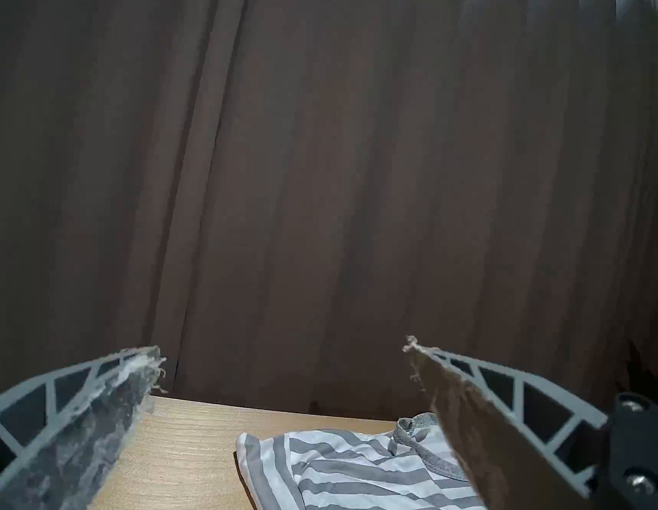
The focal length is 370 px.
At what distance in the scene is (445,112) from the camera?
3.500 feet

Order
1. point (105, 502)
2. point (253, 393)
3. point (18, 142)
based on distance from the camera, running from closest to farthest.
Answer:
1. point (105, 502)
2. point (18, 142)
3. point (253, 393)

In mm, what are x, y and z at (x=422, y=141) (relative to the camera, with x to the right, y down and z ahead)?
(271, -322, 1063)

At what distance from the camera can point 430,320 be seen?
1.15 metres

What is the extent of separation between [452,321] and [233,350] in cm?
66.6

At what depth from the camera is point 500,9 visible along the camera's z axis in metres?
1.07

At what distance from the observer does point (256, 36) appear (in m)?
0.89

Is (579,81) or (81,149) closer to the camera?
(81,149)

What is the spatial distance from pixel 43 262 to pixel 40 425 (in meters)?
0.97

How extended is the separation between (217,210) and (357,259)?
413mm

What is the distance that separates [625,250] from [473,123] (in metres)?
0.77

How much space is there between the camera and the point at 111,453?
0.08m

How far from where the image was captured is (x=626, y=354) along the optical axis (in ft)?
4.48

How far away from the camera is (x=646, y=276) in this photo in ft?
4.38

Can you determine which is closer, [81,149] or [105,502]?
[105,502]

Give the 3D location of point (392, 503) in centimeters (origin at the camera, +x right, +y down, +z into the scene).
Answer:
(5.9, 21.8, 31.3)

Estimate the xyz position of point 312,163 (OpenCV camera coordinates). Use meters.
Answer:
(-0.040, -0.244, 0.986)

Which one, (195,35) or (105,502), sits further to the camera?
(195,35)

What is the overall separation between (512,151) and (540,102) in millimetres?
194

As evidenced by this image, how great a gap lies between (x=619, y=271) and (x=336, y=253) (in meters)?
1.06

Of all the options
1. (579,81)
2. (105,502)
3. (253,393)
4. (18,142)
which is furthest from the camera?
(579,81)

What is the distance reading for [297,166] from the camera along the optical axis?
97.5 centimetres

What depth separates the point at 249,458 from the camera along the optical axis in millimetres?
319
